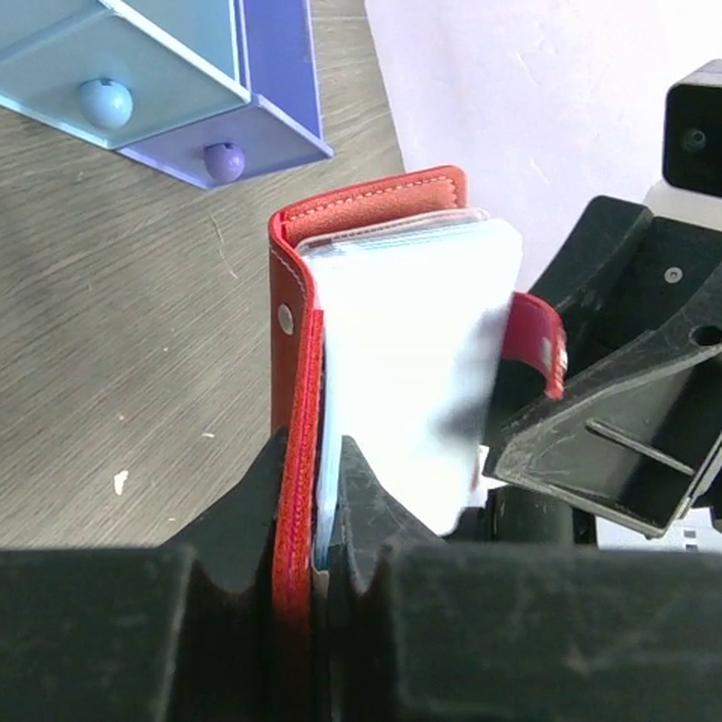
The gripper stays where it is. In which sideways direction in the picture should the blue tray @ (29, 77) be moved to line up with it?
Right.
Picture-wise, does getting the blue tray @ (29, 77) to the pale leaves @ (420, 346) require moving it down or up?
Down.
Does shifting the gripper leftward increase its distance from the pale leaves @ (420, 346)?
Yes.
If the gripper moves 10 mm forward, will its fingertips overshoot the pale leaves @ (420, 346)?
No.
